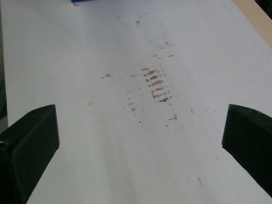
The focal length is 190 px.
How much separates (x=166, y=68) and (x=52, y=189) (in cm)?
25.9

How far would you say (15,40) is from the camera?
0.319 metres

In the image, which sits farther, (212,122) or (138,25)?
(138,25)

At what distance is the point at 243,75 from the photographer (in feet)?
1.157

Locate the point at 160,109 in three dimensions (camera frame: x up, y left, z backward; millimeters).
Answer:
(-12, -38, -300)

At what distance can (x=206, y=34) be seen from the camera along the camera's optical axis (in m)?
0.388

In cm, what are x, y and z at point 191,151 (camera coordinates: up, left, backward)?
(-7.2, -8.1, -27.8)

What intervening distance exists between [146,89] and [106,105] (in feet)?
0.238

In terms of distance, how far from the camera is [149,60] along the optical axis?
0.339 metres

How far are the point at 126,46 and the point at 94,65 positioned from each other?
0.072 metres

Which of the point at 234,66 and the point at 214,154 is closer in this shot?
the point at 214,154

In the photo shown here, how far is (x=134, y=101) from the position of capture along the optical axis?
11.79 inches

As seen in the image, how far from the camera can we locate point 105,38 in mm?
348

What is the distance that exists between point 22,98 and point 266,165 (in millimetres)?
303

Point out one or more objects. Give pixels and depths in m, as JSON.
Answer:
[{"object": "brown smudges", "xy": [156, 85], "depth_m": 0.318}]

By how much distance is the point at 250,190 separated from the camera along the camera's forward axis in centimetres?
26.5

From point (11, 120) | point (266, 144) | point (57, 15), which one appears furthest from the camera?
point (57, 15)

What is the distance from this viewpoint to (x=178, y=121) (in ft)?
0.966
